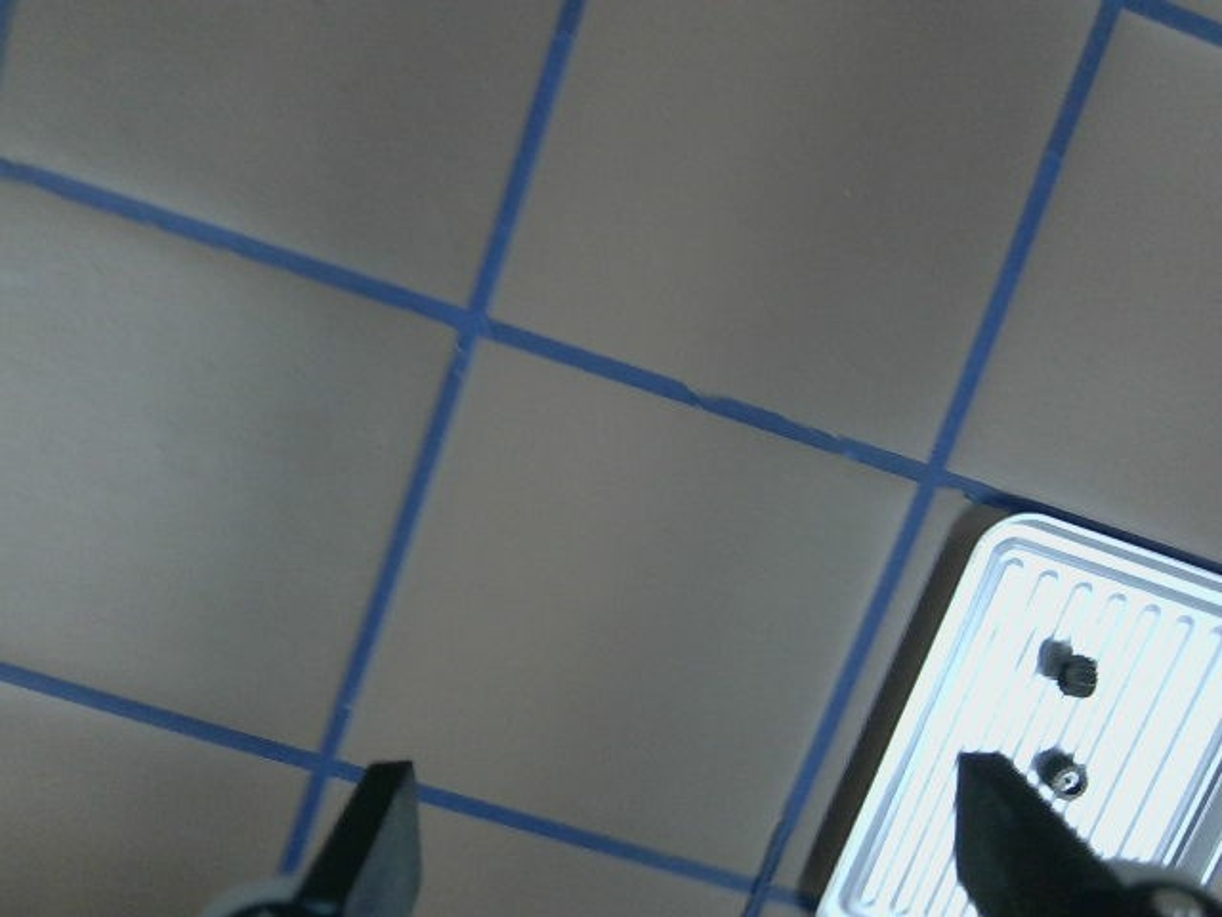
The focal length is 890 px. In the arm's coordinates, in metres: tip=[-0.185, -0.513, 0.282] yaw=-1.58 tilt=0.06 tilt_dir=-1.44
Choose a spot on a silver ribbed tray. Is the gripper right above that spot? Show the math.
Silver ribbed tray: at (1135, 610)
Spot straight below the gripper: (606, 517)
Error right in the picture: about 0.274 m
Error up in the picture: about -0.058 m
Picture right, in the arm's axes = (cos(yaw), sin(yaw)) = (cos(-1.58), sin(-1.58)) = (-0.009, -1.000)
Picture up, in the arm's axes = (-sin(yaw), cos(yaw)) = (1.000, -0.009)
Move = error right * picture right + error up * picture up = 0.274 * (-0.009, -1.000) + (-0.058) * (1.000, -0.009) = (-0.060, -0.273) m
Target = tip + move = (-0.185, -0.513) + (-0.060, -0.273) = (-0.245, -0.786) m
Length of the move = sqrt((-0.060)^2 + (-0.273)^2) = 0.280 m
Lined up (within 0.02 m)? 0.280 >= 0.02, so no
